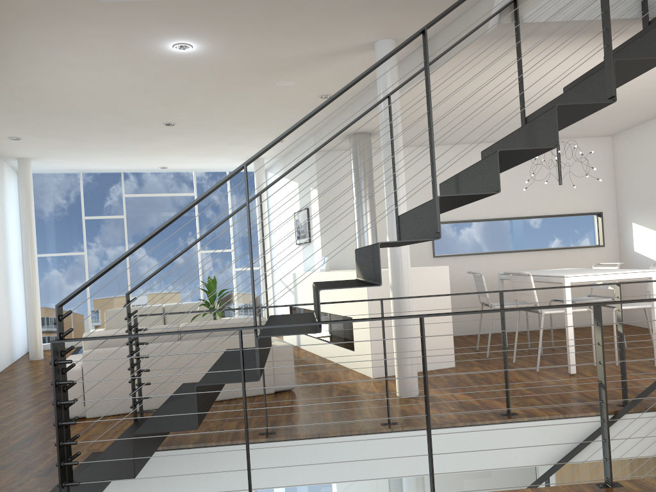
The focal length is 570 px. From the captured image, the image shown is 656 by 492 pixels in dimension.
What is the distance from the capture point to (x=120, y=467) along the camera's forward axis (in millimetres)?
2267

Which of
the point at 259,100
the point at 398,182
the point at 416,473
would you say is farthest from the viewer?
the point at 259,100

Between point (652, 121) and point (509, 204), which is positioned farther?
point (509, 204)

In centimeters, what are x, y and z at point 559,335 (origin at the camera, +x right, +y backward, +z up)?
(248, -608, -80)

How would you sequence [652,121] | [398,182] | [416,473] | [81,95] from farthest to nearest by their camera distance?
[652,121] → [81,95] → [398,182] → [416,473]

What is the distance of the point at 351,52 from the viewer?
4005 millimetres

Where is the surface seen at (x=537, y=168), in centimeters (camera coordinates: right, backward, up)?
(244, -659, 107)

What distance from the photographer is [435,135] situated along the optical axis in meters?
5.98

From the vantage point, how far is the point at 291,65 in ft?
13.7

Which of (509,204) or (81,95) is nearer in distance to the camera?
(81,95)

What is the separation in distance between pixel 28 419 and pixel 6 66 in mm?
2404

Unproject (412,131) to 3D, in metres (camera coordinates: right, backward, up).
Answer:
(0.86, -5.73, 1.30)

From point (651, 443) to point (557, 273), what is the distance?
1707 millimetres

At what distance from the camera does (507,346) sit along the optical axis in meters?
5.59

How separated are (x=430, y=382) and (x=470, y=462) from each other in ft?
3.53

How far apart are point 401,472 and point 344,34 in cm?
271

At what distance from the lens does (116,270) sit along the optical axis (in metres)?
8.04

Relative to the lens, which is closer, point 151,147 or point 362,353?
point 362,353

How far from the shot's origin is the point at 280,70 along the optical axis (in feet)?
14.1

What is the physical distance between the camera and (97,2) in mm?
3053

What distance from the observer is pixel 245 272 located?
8648mm

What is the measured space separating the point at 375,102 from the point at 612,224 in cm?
356

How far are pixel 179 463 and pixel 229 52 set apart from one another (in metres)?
2.64
